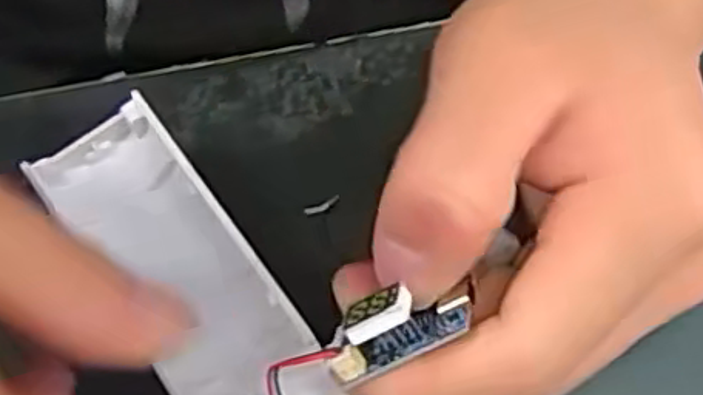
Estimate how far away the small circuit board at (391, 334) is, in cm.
16.9
